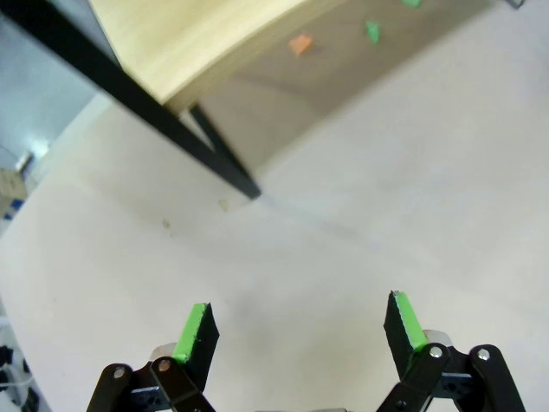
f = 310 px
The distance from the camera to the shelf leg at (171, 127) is 0.13 meters.
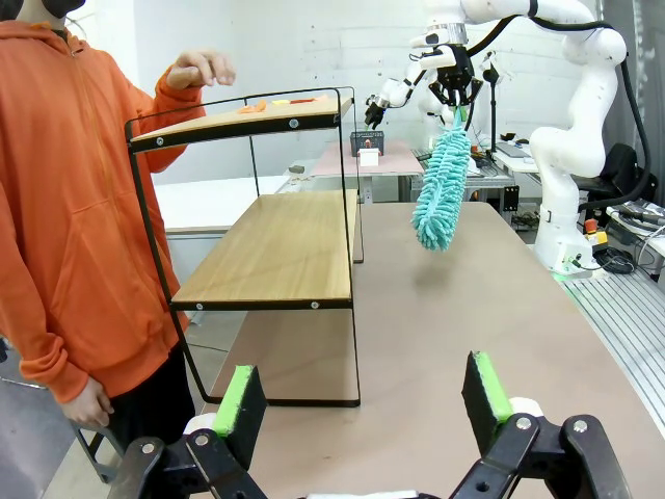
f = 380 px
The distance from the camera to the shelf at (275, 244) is 0.51 meters.
